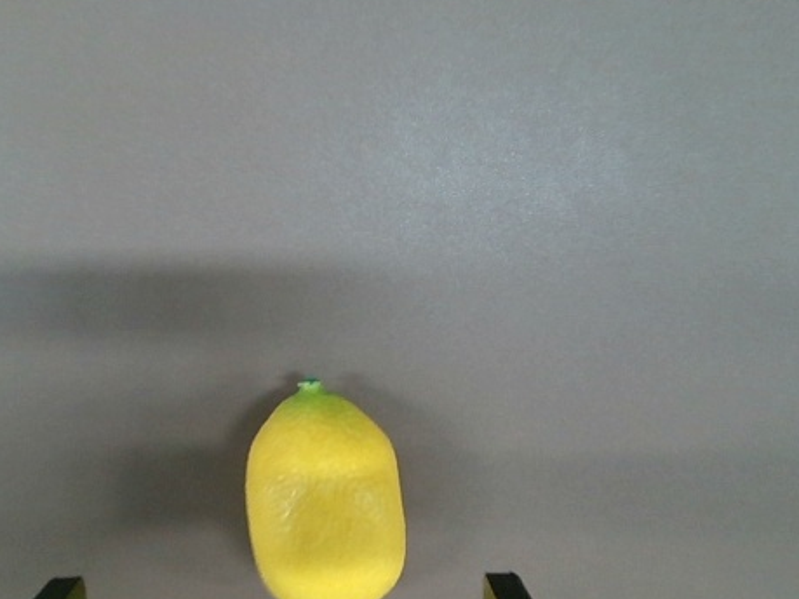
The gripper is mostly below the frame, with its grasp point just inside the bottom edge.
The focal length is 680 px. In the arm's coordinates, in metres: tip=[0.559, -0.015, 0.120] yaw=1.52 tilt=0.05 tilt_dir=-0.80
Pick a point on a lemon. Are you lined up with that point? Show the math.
Lemon: pixel (324, 505)
Going straight down, the gripper lands at: (305, 475)
Offset right in the image ≈ 0.007 m
Offset up in the image ≈ -0.010 m
Image right, in the arm's axes = (cos(yaw), sin(yaw)) = (cos(1.52), sin(1.52)) = (0.051, 0.999)
Image up, in the arm's axes = (-sin(yaw), cos(yaw)) = (-0.999, 0.051)
Move = offset right × image right + offset up × image up = 0.007 × (0.051, 0.999) + (-0.010) × (-0.999, 0.051) = (0.010, 0.006) m
New position = tip + move = (0.559, -0.015) + (0.010, 0.006) = (0.569, -0.009) m
Length of the move = √(0.010² + 0.006²) = 0.012 m
Lined up (within 0.02 m)? 0.012 < 0.02, so yes
